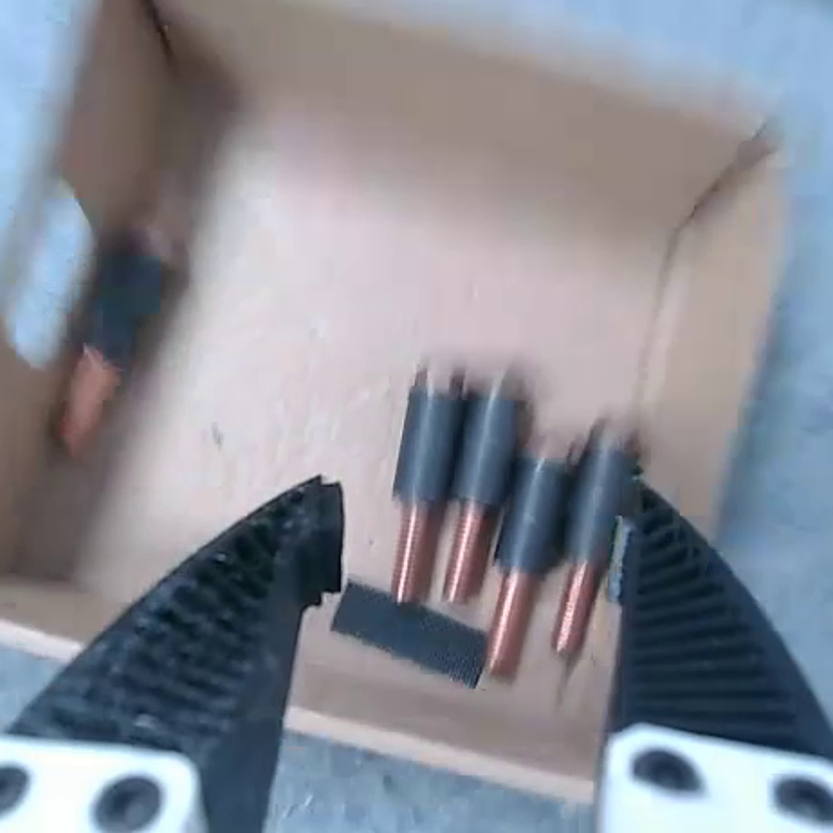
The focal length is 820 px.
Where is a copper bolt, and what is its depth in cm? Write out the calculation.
Pixel: (518, 588)
Edge pixels: (496, 676), (523, 573)
Span in the image = sqrt((523 - 496)**2 + (676 - 573)**2) = 106 px
Physical span ~ 3.2 cm
Depth = focal length * physical span / span in the image = 820 * 3.2 / 106 = 24.8 cm
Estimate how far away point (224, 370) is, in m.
0.26
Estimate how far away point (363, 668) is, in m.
0.25
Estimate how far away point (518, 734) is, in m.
0.22
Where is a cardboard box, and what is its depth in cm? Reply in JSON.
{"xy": [433, 184], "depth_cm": 27.0}
